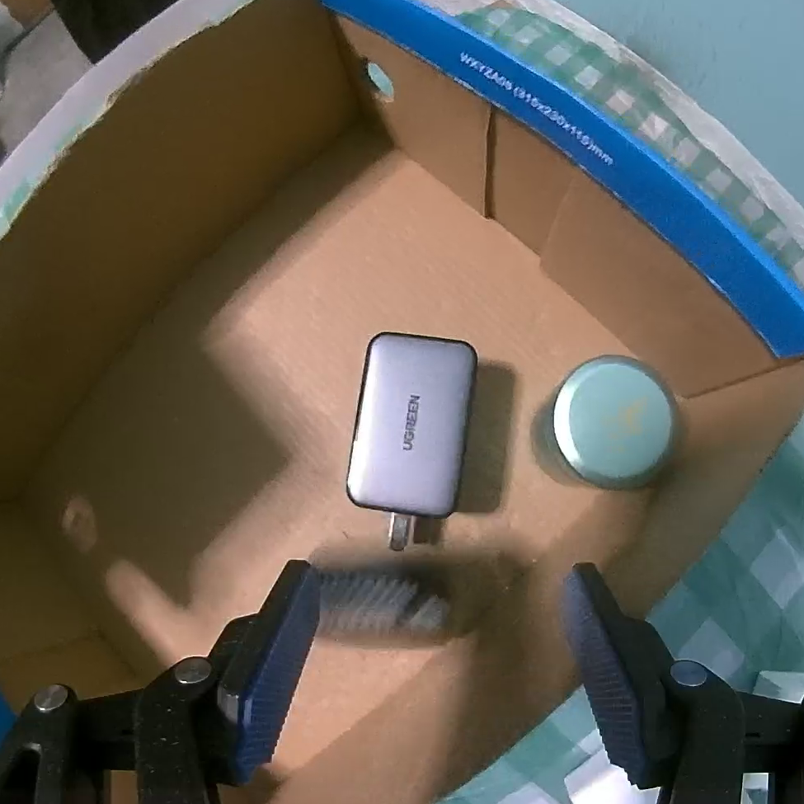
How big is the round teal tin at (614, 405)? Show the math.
Physical size ≈ 4.3 cm
Edges: (614, 356), (614, 489)
Size in pixels = 489 - 356 = 133 px
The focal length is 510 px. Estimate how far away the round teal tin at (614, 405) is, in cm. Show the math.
Distance from the camera = focal length · physical size / size in pixels = 510 · 4.3 / 133 = 16.5 cm
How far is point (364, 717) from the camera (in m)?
0.215
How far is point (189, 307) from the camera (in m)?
0.231
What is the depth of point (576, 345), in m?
0.222
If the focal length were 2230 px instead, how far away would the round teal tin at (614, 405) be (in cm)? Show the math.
Distance from the camera = focal length · physical size / size in pixels = 2230 · 4.3 / 133 = 72.1 cm
